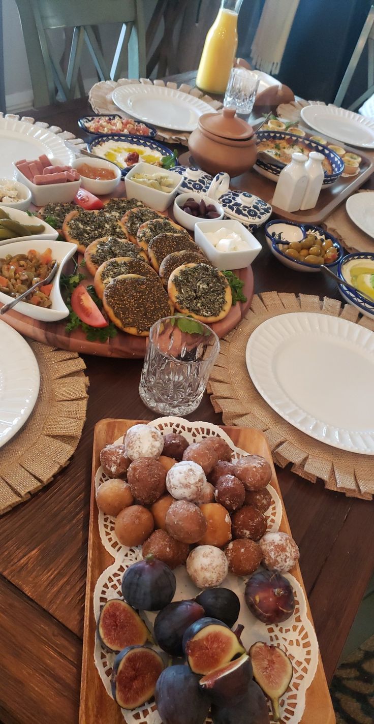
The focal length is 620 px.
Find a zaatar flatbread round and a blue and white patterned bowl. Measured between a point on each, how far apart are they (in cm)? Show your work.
Zaatar flatbread round: at (135, 303), depth ≈ 86.4 cm
Blue and white patterned bowl: at (131, 143), depth ≈ 123.0 cm
Difference across the image ≈ 35.7 cm
Depth difference = 123.0 - 86.4 = 36.6 cm
Straight-line distance = √(difference across the image² + depth difference²) = √(35.7² + 36.6²) = 51.1 cm
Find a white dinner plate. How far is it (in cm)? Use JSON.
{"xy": [161, 105], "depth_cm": 144.1}
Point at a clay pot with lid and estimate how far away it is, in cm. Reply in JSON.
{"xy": [223, 143], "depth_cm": 114.8}
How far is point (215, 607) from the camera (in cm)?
60.4
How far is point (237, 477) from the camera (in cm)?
69.4
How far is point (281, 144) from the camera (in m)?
1.392
